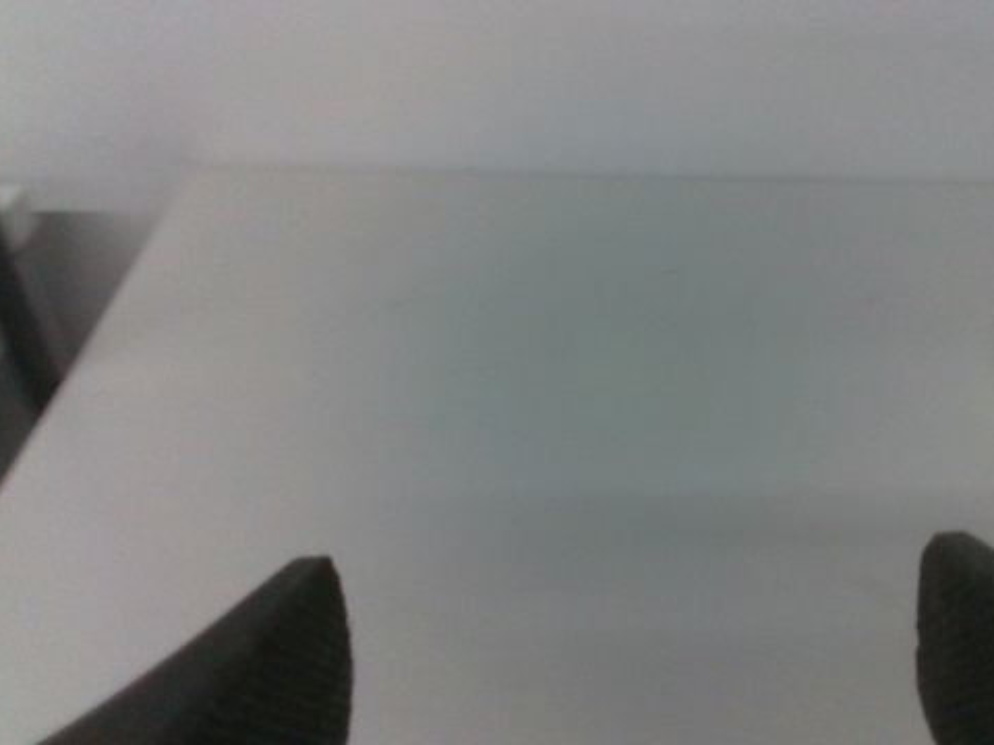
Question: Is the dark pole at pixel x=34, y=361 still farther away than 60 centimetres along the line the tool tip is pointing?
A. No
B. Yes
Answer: A

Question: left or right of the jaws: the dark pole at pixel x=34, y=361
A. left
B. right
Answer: A

